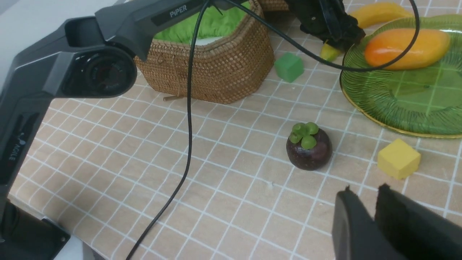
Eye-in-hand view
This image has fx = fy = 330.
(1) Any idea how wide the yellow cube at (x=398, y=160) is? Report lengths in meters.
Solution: Probably around 0.049 meters.
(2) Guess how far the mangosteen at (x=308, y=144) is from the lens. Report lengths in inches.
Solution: The camera is 17.1 inches from the mangosteen at (x=308, y=144).
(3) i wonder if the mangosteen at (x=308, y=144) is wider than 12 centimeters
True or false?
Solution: false
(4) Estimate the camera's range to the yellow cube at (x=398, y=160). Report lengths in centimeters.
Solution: That's 40.6 centimeters.
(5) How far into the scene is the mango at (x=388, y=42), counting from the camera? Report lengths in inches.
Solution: It's about 19.6 inches away.
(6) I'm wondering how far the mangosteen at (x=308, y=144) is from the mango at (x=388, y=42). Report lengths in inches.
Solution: Approximately 8.3 inches.
